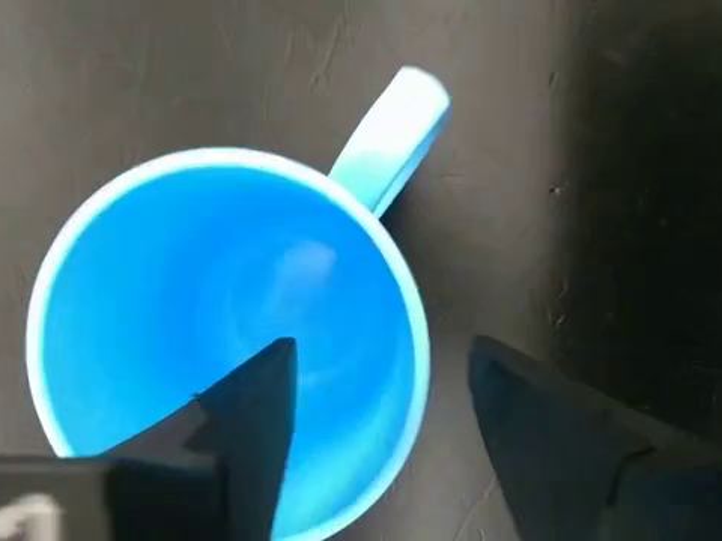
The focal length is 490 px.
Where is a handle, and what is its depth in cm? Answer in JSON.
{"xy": [400, 126], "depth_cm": 10.6}
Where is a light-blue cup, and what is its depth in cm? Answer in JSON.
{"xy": [227, 253], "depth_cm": 16.9}
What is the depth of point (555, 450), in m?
0.07
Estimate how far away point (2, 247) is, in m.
0.20
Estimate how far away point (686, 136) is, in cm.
17.4
